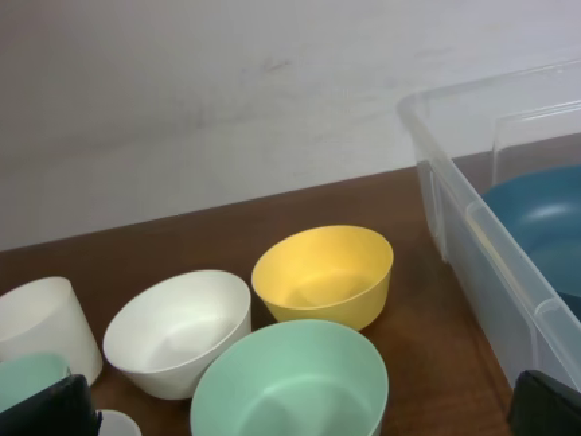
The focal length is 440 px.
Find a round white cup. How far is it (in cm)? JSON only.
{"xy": [182, 322], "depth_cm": 39.3}
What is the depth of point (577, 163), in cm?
43.7
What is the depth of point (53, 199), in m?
0.642
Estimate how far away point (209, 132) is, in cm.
59.3
